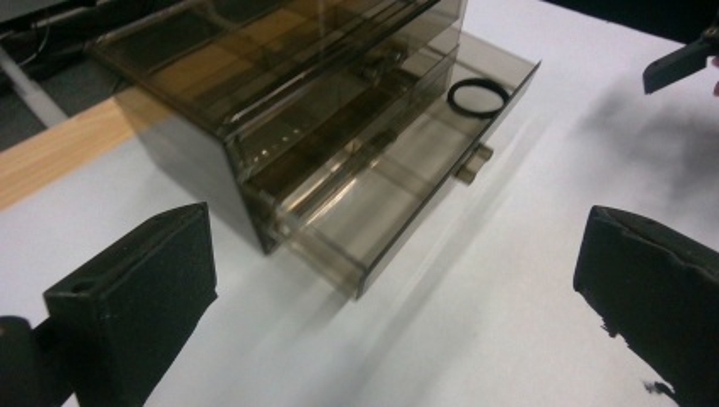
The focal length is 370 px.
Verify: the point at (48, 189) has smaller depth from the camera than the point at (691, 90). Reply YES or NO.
YES
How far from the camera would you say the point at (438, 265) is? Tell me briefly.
9.6 inches from the camera.
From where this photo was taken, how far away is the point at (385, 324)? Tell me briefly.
Its depth is about 8.7 inches.
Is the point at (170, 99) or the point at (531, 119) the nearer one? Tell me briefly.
The point at (170, 99) is nearer the lens.
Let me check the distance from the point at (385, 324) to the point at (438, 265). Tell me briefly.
Best guess: 2.1 inches.
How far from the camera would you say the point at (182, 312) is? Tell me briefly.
Around 3.0 inches.
